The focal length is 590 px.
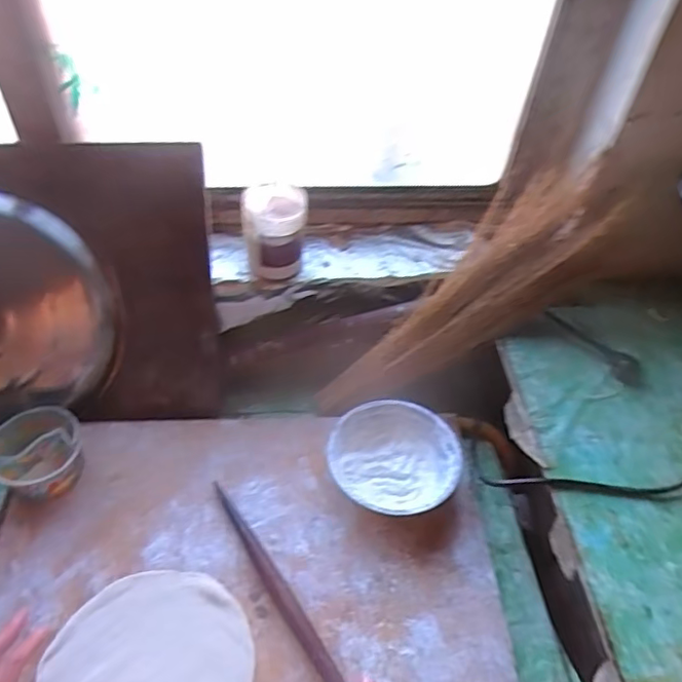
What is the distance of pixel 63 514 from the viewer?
0.731m

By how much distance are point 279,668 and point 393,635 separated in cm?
12.9

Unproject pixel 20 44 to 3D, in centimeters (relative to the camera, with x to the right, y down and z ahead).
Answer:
(-37.7, -34.8, 69.5)

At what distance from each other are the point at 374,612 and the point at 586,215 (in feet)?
1.902

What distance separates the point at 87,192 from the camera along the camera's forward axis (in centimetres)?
77.9

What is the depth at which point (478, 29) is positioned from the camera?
0.668 m

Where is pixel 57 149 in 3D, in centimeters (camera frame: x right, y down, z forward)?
(-35.9, -24.2, 74.7)

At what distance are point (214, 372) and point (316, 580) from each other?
12.61 inches

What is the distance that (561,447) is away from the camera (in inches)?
28.01

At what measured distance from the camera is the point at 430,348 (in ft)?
2.774

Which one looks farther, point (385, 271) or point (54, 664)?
point (385, 271)

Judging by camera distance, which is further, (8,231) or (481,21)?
(8,231)

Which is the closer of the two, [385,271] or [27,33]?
[27,33]

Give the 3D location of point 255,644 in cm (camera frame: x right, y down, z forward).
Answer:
(-9.3, 33.0, 64.4)

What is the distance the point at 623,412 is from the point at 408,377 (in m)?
0.289

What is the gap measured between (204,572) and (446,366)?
0.423m

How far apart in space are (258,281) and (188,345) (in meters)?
0.134

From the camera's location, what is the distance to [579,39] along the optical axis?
72.1 cm

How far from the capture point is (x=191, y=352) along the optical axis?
843 millimetres

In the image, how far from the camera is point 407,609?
675mm

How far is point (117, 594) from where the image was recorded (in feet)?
2.184

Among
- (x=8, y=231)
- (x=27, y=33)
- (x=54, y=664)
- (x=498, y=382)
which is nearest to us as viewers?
(x=54, y=664)

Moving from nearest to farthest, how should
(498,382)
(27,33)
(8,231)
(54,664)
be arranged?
1. (54,664)
2. (27,33)
3. (8,231)
4. (498,382)
